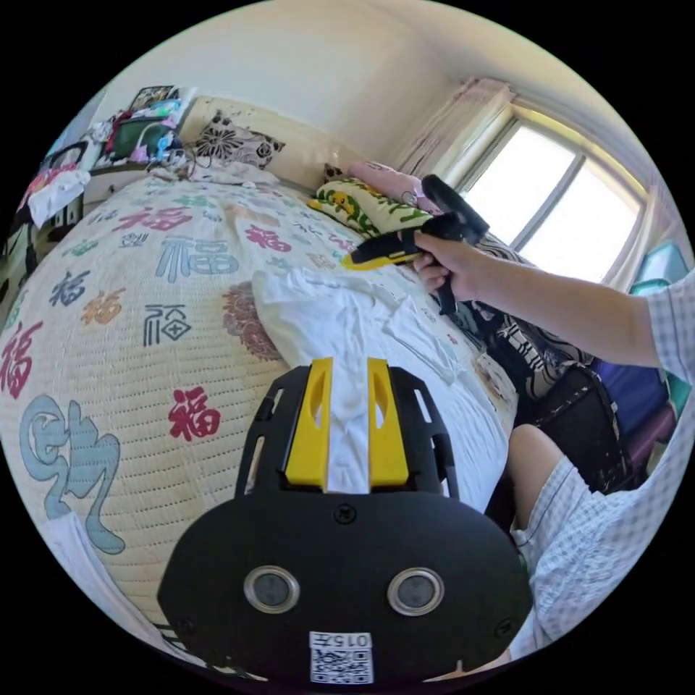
Question: So which is further, pixel (491, 323) or pixel (417, 346)?
Answer: I'd go with pixel (491, 323).

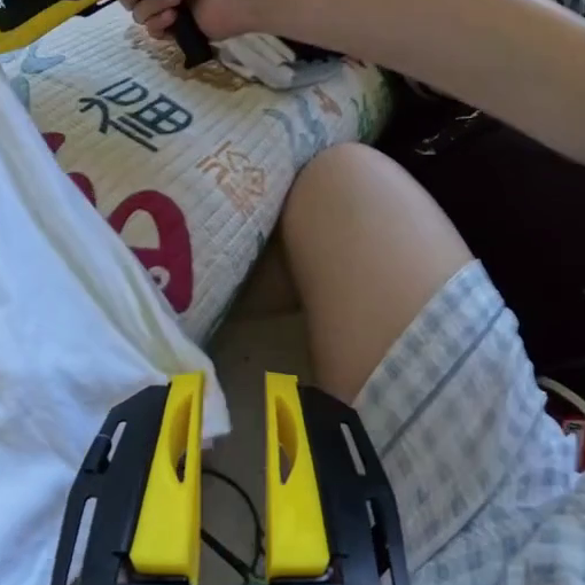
Question: So which is further, pixel (363, 153) or pixel (41, 168)?
Answer: I'd go with pixel (363, 153).

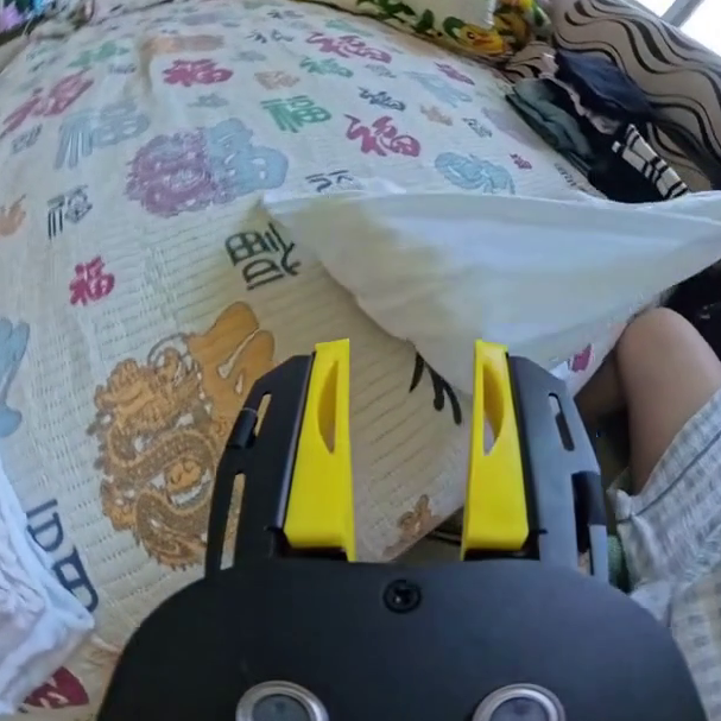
Question: So which is further, pixel (259, 175) or pixel (267, 360)?
Answer: I'd go with pixel (259, 175).

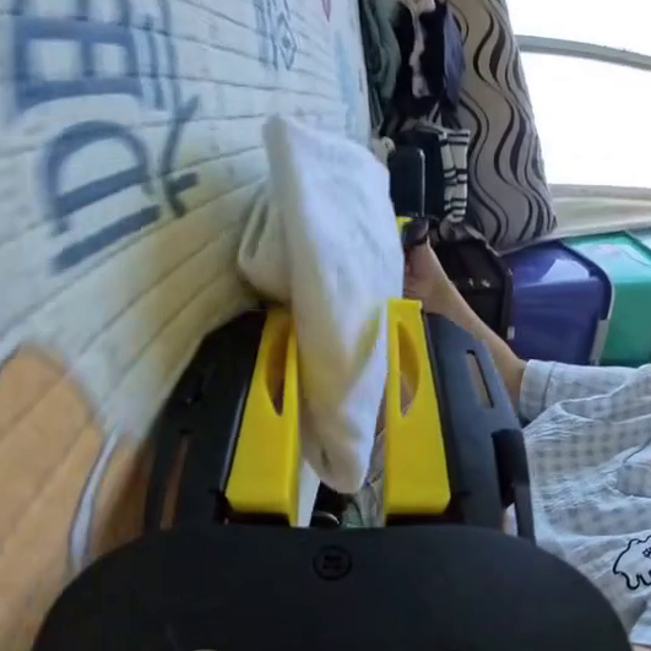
Question: So which is further, pixel (508, 191) or pixel (223, 32)?
Answer: I'd go with pixel (508, 191).

